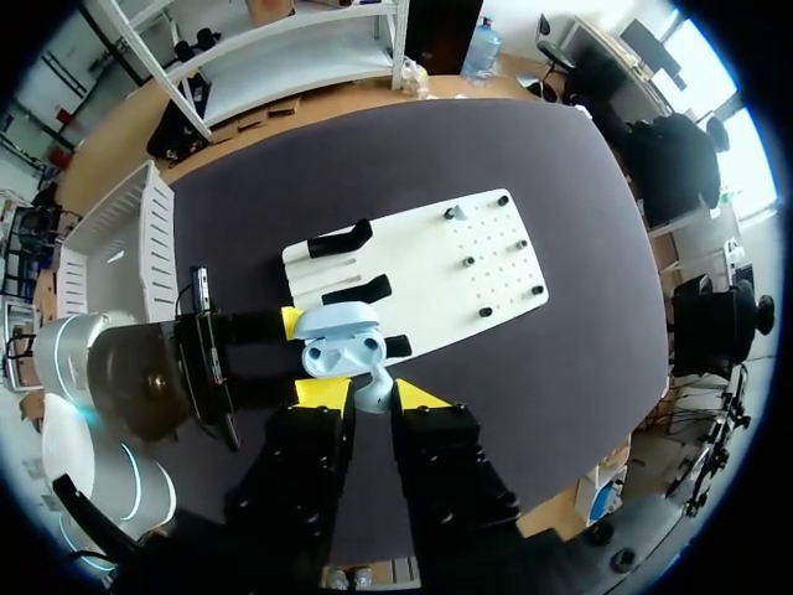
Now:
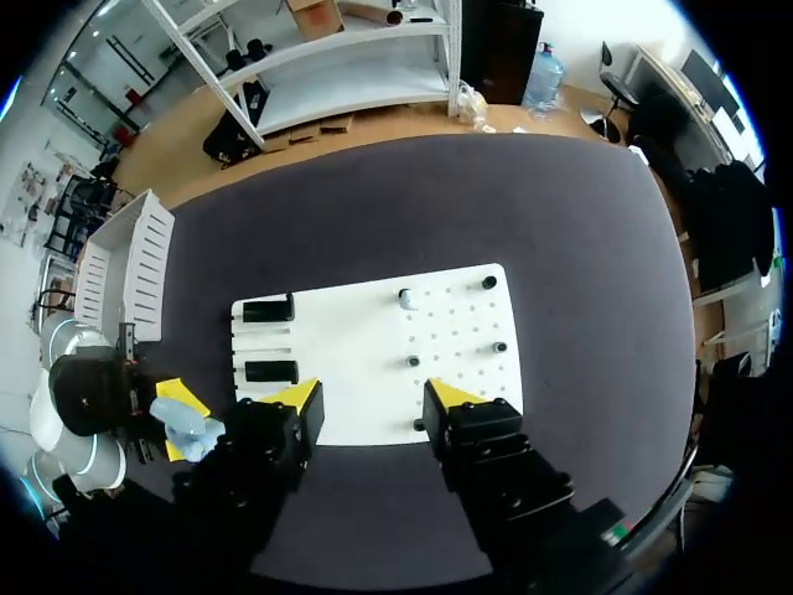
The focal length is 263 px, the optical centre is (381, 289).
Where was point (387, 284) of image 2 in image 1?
[427, 209]
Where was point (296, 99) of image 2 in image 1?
[242, 87]
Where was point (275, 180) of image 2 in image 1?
[296, 138]
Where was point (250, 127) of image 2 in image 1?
[198, 119]
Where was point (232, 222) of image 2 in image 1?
[256, 180]
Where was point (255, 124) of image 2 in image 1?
[202, 116]
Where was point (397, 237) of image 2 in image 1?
[426, 174]
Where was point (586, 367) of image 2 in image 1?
[578, 259]
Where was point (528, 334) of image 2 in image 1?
[534, 236]
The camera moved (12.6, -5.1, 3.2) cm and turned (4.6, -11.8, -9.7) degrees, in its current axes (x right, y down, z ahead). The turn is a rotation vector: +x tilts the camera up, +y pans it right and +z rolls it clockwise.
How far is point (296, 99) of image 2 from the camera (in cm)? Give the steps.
Same point in image 1: (242, 87)
Lens distortion: too large to triangulate
Depth ≈ 120.2 cm
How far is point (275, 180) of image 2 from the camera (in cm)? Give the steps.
Same point in image 1: (296, 138)
Lens distortion: too large to triangulate
Depth ≈ 31.5 cm
